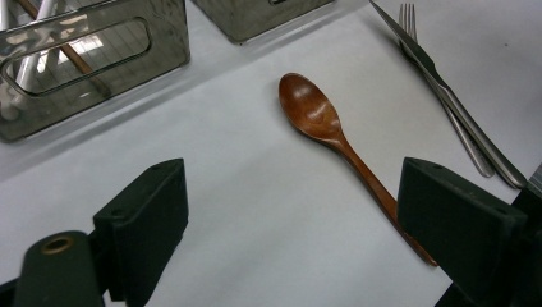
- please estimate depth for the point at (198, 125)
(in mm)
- 220 mm or so.
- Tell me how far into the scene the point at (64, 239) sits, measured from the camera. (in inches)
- Around 2.4 in.
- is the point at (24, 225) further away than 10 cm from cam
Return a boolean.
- true
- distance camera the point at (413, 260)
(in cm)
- Roughly 20.0 cm from the viewpoint.
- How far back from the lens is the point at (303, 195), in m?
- I'd estimate 0.209 m.
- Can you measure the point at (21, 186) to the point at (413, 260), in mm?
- 273 mm or so.
